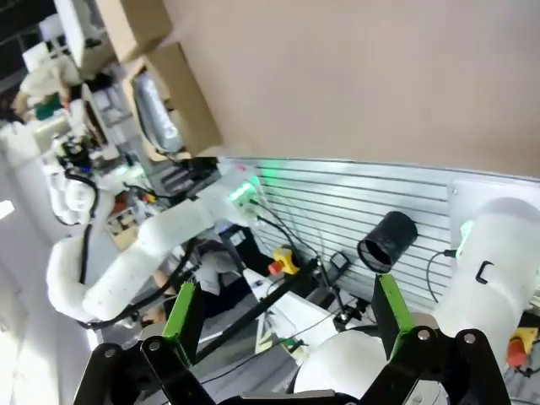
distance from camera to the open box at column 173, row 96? 57.3 centimeters
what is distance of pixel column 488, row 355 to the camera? 7.7 centimeters
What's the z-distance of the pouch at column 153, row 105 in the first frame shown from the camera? 65.4 centimeters
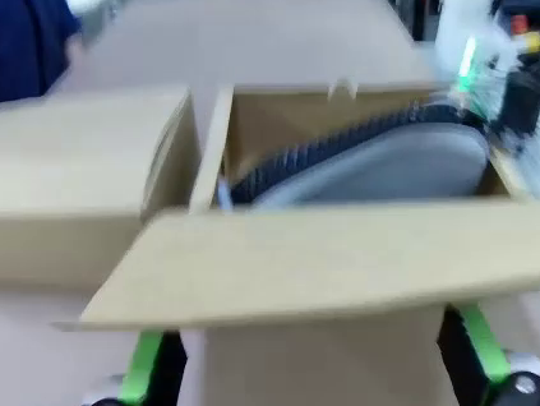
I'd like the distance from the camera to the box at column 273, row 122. 47.3 centimeters
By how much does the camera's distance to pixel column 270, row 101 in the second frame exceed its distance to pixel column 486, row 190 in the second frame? 12.0 centimeters
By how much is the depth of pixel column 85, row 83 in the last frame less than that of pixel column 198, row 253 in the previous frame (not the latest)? 216.0 centimeters
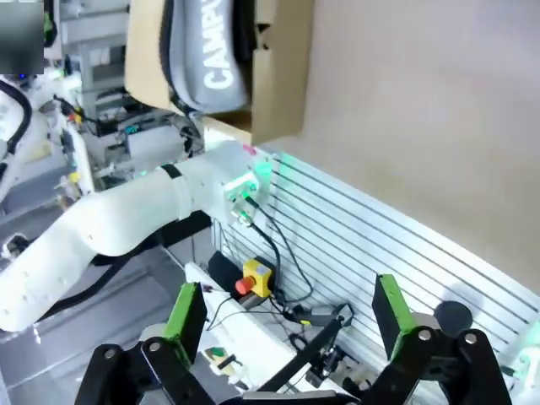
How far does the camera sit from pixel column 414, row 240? 47.6 centimeters
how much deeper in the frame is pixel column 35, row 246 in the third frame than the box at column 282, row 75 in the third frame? 11.5 centimeters
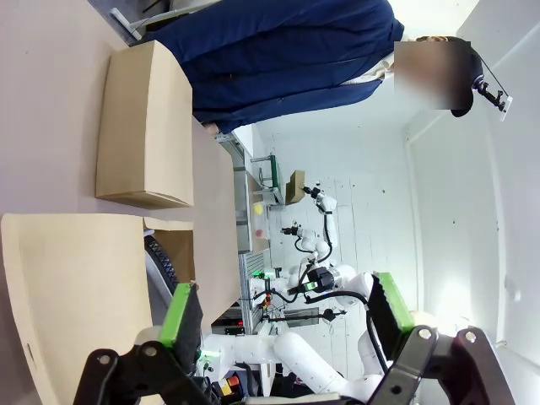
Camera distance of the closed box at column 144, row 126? 38.0 centimeters
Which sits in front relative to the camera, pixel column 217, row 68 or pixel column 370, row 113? pixel column 217, row 68
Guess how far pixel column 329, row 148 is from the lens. 363.8 centimeters
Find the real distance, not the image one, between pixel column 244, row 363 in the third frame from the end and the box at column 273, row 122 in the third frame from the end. 25.8 centimeters
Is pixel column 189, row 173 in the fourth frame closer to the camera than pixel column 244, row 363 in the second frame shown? no
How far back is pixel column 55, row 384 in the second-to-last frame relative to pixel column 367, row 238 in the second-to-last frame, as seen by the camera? 202.6 centimeters
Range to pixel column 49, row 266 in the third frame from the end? 35.1 centimeters
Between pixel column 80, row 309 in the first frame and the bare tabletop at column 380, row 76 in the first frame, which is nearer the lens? the bare tabletop at column 380, row 76 in the first frame
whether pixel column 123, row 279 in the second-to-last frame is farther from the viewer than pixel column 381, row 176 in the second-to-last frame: yes
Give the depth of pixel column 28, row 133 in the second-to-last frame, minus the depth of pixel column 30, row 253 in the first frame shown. -287.4 centimeters
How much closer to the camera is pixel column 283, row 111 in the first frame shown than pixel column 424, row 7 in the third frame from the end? 154.4 centimeters
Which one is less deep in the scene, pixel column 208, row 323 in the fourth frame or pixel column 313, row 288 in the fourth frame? pixel column 208, row 323 in the fourth frame
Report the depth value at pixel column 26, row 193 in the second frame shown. 32.8 centimeters
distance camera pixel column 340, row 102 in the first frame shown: 36.1 centimeters
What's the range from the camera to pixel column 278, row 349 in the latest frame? 96.3 centimeters
